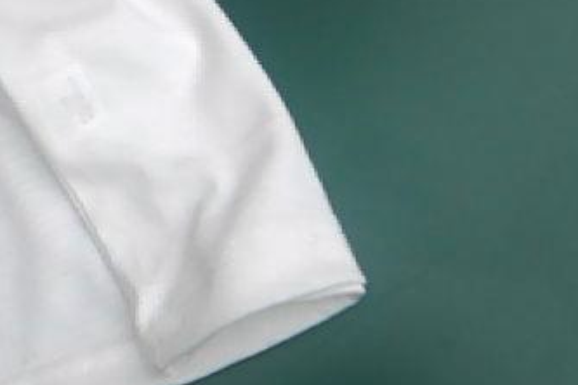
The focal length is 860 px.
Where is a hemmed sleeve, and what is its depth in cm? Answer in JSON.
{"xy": [148, 106], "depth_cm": 28.1}
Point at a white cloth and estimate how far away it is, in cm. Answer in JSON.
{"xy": [0, 193], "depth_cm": 28.4}
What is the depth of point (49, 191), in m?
0.282
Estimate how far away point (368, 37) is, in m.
0.281
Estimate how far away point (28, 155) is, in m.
0.286
